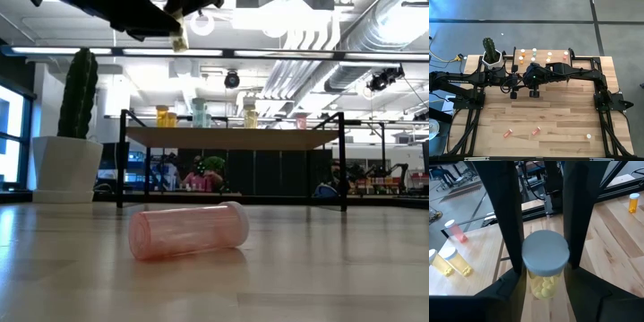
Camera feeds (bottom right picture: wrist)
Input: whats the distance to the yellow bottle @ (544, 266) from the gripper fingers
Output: ~33mm
